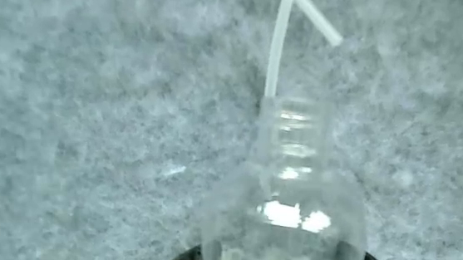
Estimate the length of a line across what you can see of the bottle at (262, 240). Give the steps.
Physical span: about 4.9 cm
Edge pixels: (202, 238), (365, 245)
Span in the image = sqrt((365 - 202)^2 + (245 - 238)^2) = 163 px
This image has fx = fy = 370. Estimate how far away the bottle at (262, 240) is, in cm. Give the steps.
Distance from the camera = focal length * physical span / span in the image = 370 * 4.9 / 163 = 11.1 cm
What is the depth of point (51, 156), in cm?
11.6
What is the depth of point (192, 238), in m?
0.119
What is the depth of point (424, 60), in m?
0.110
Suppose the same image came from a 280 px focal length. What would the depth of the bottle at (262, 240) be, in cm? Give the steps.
Distance from the camera = focal length * physical span / span in the image = 280 * 4.9 / 163 = 8.4 cm
